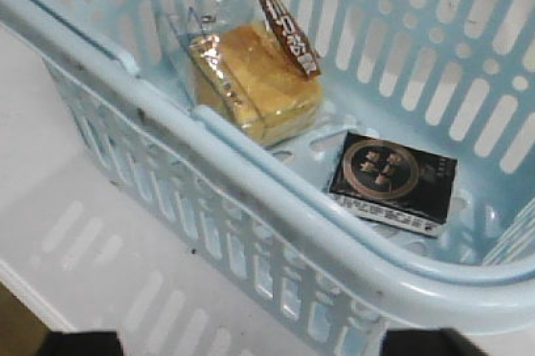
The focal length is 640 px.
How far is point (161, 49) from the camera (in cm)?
46.1
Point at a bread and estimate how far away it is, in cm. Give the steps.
Pixel: (248, 79)
Edge pixels: (206, 36), (297, 132)
Size in pixels = √((297 - 206)² + (132 - 36)²) = 132 px
Real size ≈ 8.9 cm
Distance from the camera = focal length × real size / size in pixels = 640 × 8.9 / 132 = 43.2 cm
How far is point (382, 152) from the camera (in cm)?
41.8
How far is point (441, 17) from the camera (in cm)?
38.3
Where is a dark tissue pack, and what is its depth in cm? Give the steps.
Pixel: (391, 183)
Edge pixels: (335, 169), (449, 199)
Size in pixels = √((449 - 335)² + (199 - 169)²) = 118 px
Real size ≈ 7.2 cm
Distance from the camera = focal length × real size / size in pixels = 640 × 7.2 / 118 = 39.1 cm
